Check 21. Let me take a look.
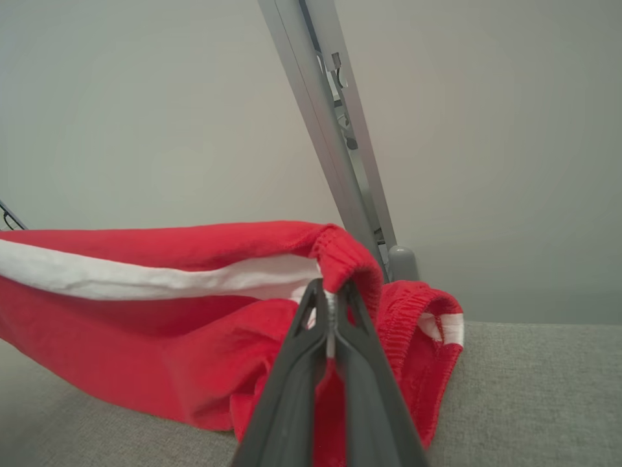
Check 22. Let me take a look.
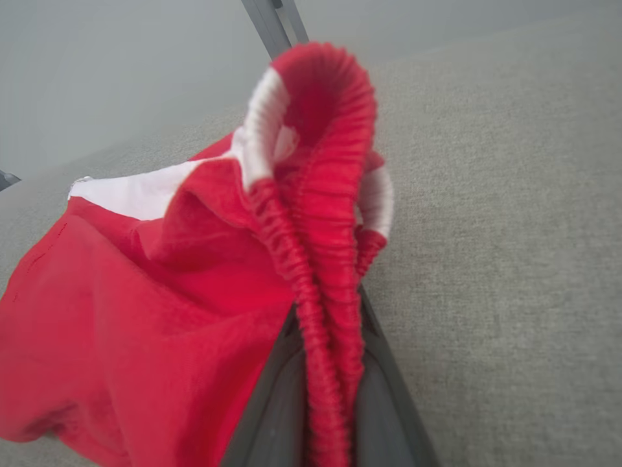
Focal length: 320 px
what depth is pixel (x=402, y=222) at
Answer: 14.9 centimeters
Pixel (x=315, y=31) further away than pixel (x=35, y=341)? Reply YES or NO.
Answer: YES
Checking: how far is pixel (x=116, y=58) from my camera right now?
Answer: 61.1 centimeters
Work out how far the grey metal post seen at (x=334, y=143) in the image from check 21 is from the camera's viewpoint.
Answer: 41.5 centimeters
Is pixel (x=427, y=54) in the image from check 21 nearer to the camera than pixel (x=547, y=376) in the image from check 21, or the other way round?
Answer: pixel (x=547, y=376) in the image from check 21
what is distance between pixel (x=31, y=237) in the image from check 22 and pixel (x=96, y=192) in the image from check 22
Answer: 13.7 centimeters
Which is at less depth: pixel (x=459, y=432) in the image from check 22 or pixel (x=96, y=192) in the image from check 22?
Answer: pixel (x=459, y=432) in the image from check 22
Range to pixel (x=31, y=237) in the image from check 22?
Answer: 32.4 centimeters
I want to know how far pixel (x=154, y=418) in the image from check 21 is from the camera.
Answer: 21.3 centimeters
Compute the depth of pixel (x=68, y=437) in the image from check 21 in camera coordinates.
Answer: 23.0 centimeters
